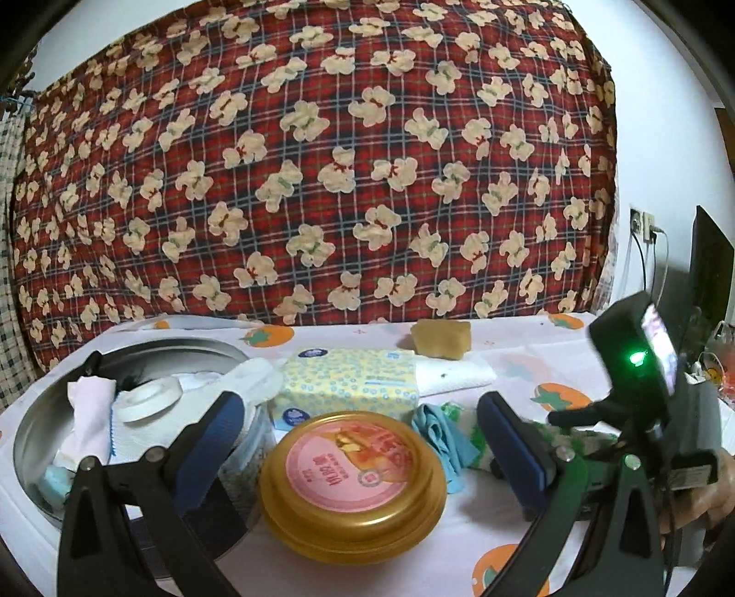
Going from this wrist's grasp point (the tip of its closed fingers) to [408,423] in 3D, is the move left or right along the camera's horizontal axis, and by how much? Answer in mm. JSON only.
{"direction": "right", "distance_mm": 41}

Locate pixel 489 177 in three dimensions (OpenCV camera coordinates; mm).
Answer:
(234, -244, 422)

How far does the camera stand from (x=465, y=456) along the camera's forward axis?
0.18 meters

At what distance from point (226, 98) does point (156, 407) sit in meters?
0.48

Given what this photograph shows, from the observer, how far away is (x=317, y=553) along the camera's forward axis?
0.10m

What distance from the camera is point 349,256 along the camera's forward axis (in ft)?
1.49

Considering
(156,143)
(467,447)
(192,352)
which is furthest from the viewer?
(156,143)

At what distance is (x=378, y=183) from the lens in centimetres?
41.3

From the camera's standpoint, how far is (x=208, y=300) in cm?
46.8

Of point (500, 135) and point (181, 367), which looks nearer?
point (181, 367)

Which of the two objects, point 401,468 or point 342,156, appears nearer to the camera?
point 401,468

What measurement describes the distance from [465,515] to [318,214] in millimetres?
431

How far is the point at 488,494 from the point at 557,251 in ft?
1.79

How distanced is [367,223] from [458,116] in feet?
0.86

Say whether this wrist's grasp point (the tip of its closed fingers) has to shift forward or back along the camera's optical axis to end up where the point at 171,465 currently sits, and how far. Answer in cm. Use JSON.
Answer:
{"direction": "back", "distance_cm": 7.0}

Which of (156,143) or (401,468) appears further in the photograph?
(156,143)

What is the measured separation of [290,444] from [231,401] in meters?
0.08

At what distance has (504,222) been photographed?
457 millimetres

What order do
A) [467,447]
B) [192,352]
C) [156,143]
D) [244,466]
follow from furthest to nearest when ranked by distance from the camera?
[156,143]
[192,352]
[467,447]
[244,466]

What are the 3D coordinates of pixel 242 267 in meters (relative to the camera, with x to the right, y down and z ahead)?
(-0.201, -0.079, 0.447)

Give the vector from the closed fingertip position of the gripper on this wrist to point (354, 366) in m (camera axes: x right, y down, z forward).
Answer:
(-0.005, 0.014, 0.126)

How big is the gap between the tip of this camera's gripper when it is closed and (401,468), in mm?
62

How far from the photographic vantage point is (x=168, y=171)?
36.7 centimetres

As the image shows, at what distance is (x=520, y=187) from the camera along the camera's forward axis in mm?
430

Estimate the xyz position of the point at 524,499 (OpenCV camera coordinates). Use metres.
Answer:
(0.050, 0.056, 0.060)

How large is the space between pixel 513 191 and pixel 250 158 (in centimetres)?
46.6

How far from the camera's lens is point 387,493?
0.419ft
